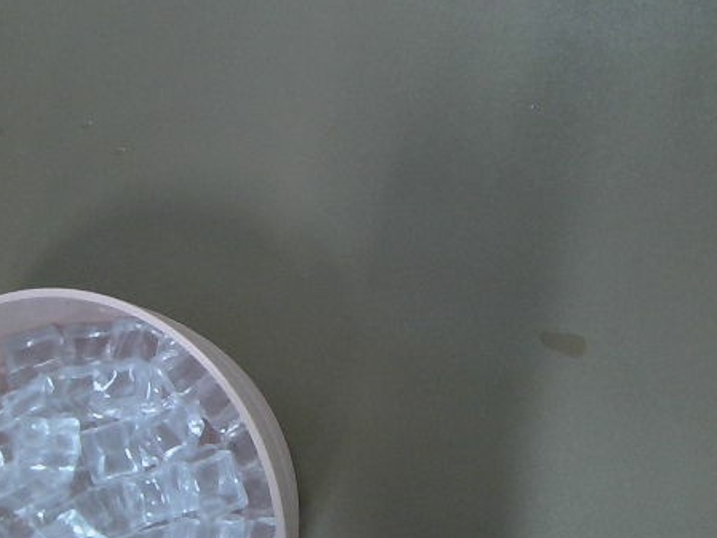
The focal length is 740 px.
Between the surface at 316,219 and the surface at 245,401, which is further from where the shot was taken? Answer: The surface at 316,219 lies farther out.
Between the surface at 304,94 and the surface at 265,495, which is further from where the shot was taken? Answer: The surface at 304,94 lies farther out.
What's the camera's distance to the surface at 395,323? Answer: Depth: 370 mm.
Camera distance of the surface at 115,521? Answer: Estimated at 333 mm.
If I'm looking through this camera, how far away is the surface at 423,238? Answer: Looks like 367 mm.
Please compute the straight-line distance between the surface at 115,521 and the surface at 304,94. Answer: Around 222 mm, point to point.
